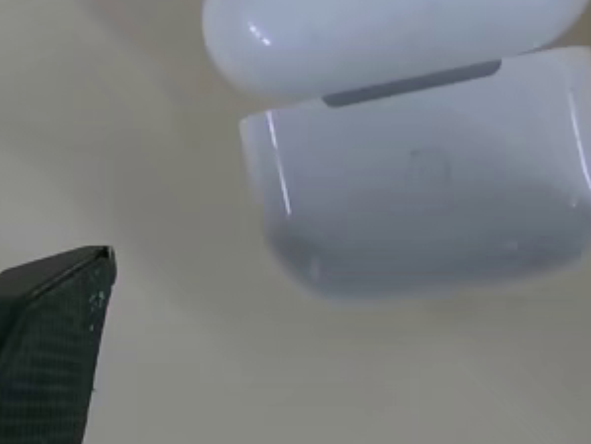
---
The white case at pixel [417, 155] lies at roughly 9.5 centimeters from the camera.
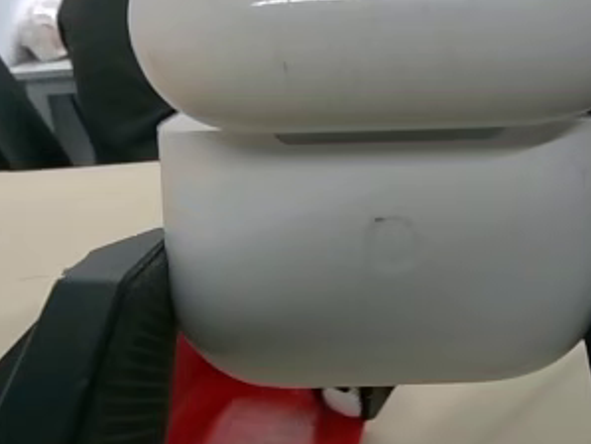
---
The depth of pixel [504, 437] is 30.0 centimeters.
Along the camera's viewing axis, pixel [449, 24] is 7.3 centimeters out.
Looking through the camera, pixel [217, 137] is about 8.4 centimeters away.
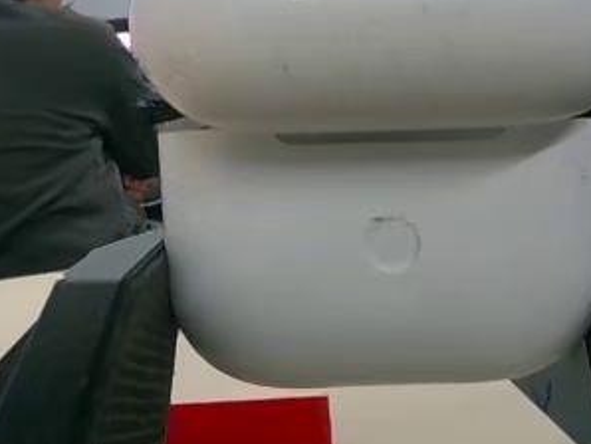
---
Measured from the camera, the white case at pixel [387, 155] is 8.2 centimeters away.
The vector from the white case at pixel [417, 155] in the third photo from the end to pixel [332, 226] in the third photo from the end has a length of 1.4 centimeters.
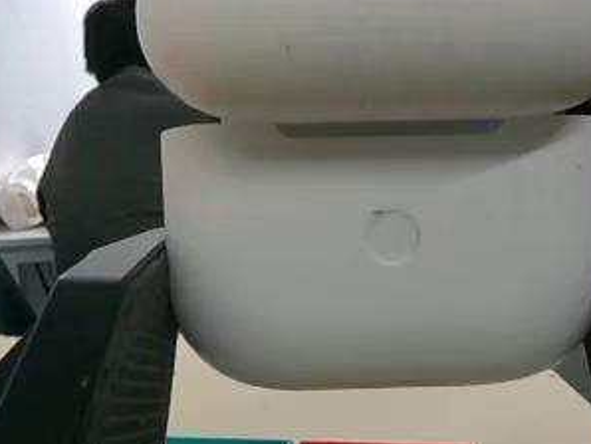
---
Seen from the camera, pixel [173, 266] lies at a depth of 9.1 centimeters.
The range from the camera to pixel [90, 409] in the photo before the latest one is 6.6 centimeters.
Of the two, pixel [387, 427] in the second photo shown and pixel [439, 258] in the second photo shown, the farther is pixel [387, 427] in the second photo shown.
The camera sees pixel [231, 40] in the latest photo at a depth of 7.4 centimeters.
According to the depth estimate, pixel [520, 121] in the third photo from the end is 8.0 centimeters from the camera.
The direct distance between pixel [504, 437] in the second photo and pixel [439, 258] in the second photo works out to 24.1 centimeters.
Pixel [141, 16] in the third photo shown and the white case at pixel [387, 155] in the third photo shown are 2.9 centimeters apart.
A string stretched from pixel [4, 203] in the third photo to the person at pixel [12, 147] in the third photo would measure 7.5 centimeters.
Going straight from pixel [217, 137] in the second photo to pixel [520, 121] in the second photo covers 3.2 centimeters.
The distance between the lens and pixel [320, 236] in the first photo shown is 9.9 centimeters.
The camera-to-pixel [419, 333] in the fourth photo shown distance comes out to 8.5 centimeters.
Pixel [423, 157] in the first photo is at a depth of 9.5 centimeters.
